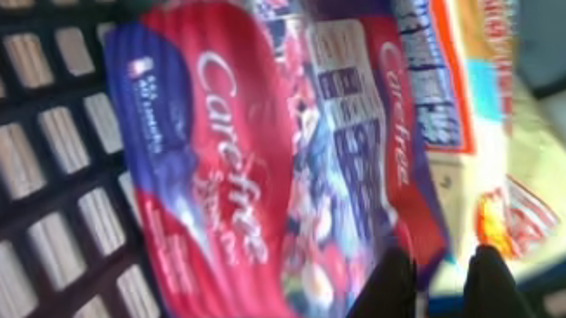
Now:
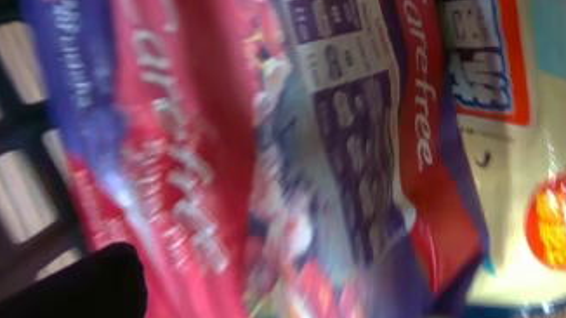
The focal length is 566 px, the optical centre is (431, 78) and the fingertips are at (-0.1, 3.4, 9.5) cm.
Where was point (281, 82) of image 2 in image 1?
[314, 124]
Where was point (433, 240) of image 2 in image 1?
[410, 235]
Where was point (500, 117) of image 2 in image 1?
[455, 150]
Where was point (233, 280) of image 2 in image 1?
[273, 266]
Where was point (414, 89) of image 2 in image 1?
[395, 131]
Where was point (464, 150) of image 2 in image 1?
[430, 174]
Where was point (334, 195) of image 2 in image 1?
[346, 195]
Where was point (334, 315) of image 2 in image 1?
[346, 279]
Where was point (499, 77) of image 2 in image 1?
[453, 122]
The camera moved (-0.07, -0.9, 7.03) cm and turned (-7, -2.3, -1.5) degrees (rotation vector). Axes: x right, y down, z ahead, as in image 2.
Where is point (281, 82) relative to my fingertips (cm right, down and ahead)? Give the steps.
In image 1: (314, 124)
Lens distortion: small
Corrected for the turn = (314, 124) rotated by (7, 2.3, 1.5) degrees = (338, 52)
Parallax in x = 338 - 281 = 57 px
Pixels from centre = 338 - 431 = -93 px
Depth = (focal length × move right - pixels from centre × move ahead) / parallax = (566 × (-0.07) - (-93) × 7.03) / 57 = (-39.62 - (-653.79)) / 57 = 614.17 / 57 = 10.8 cm
Right of the camera = (x - centre x) × depth / focal length = (281 - 431) × 10.8 / 566 = -2.9 cm
Down from the camera = (y - centre y) × depth / focal length = (82 - 78) × 10.8 / 566 = 0.1 cm
Offset = (right, down, depth) - fingertips = (-2.9, 0.1, 10.8) - (-0.1, 3.4, 9.5) = (-2.8, -3.3, 1.3) cm
Between the fingers? no
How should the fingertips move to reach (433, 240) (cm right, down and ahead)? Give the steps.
In image 1: (410, 235)
Lens distortion: small
Corrected for the turn = (410, 235) rotated by (7, 2.3, 1.5) degrees = (430, 162)
Parallax in y = 162 - 240 = -78 px
Pixels from centre = 162 - 78 = 84 px
Depth = (focal length × move down - pixels from centre × move ahead) / parallax = (566 × (-0.9) - 84 × 7.03) / (-78) = (-509.4 - 590.52) / (-78) = -1099.92 / (-78) = 14.1 cm
Right of the camera = (x - centre x) × depth / focal length = (433 - 431) × 14.1 / 566 = 0.0 cm
Down from the camera = (y - centre y) × depth / focal length = (240 - 78) × 14.1 / 566 = 4.0 cm
Offset = (right, down, depth) - fingertips = (0.0, 4.0, 14.1) - (-0.1, 3.4, 9.5) = (0.1, 0.6, 4.6) cm
Between the fingers? no
